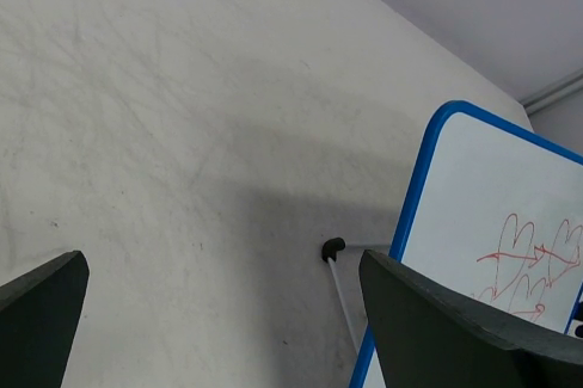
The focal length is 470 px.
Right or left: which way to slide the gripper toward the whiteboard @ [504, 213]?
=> right
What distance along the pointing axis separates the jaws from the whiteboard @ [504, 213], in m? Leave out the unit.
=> 0.097
